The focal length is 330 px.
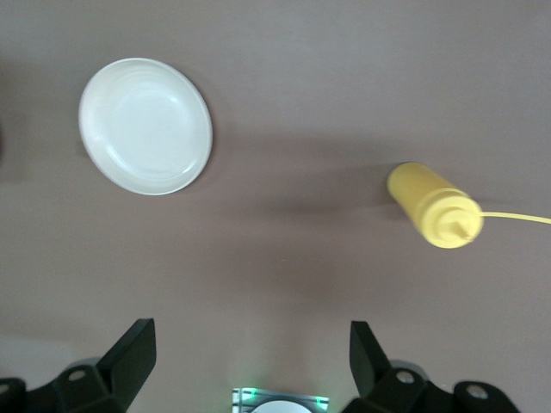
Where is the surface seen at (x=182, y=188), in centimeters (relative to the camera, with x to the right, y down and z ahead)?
(-15.5, -3.2, 54.0)

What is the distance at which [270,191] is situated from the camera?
0.53 meters

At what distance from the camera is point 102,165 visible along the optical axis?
1.698 feet

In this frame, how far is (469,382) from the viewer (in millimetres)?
102

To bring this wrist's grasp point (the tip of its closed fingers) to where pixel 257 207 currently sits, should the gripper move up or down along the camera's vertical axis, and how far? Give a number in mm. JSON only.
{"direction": "up", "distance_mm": 60}

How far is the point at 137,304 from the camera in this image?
62.8 centimetres

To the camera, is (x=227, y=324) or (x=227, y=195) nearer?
(x=227, y=195)

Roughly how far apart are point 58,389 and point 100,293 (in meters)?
0.60

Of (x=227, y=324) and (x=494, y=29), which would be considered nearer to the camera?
(x=494, y=29)

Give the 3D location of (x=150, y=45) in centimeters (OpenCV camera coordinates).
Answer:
(-18.2, -23.2, 47.1)

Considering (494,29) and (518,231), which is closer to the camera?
(494,29)

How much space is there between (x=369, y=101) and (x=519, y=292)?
0.41m

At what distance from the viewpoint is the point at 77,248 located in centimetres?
59.7

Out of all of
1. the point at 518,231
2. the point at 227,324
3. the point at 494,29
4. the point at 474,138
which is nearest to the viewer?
the point at 494,29

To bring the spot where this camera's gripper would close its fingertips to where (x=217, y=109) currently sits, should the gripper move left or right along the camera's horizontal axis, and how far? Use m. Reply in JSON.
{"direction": "left", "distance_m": 0.078}

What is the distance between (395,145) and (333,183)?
0.11 m

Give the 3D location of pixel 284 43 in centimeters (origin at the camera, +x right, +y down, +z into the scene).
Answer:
(1.0, -22.6, 45.5)

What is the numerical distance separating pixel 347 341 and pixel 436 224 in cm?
35.4

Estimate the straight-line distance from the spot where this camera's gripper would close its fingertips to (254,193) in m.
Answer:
0.38

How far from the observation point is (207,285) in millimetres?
600

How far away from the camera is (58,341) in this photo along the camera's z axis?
0.68 m

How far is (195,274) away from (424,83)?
474 millimetres

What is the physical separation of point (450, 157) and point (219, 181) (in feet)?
1.15

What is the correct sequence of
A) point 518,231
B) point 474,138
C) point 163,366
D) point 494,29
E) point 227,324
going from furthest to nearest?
point 163,366 → point 227,324 → point 518,231 → point 474,138 → point 494,29

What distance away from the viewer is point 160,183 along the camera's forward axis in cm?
52.8

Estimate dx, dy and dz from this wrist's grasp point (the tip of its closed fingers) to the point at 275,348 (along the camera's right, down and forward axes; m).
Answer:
(0.008, 0.211, 0.474)

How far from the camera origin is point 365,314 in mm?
593
